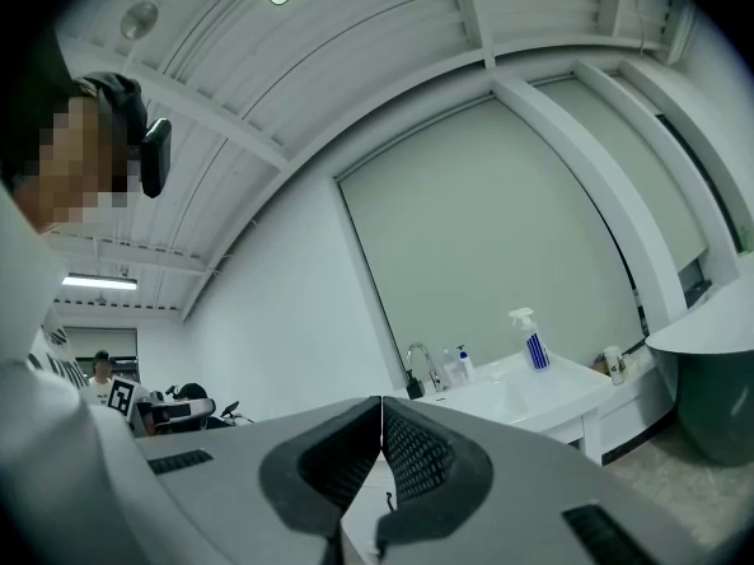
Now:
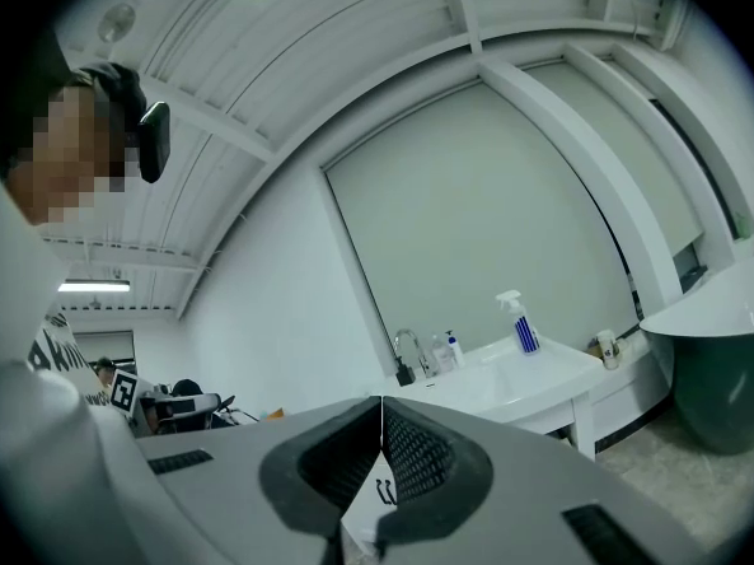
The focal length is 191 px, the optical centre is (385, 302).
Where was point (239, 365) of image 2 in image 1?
[244, 370]
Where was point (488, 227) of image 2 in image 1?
[500, 242]
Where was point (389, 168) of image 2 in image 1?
[403, 181]
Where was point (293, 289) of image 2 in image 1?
[303, 297]
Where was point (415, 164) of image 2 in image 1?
[428, 178]
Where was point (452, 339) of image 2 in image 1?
[463, 353]
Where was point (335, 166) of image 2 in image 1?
[348, 176]
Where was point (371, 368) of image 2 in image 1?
[380, 380]
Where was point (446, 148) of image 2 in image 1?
[460, 163]
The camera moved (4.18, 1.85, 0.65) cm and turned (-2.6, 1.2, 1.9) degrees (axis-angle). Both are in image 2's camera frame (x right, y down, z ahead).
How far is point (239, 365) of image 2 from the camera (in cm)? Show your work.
In image 1: (244, 370)
Lens distortion: too large to triangulate
Depth by eye: about 166.0 cm
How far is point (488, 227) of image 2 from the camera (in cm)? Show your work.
In image 1: (500, 242)
Lens distortion: too large to triangulate
Depth by eye: about 96.7 cm
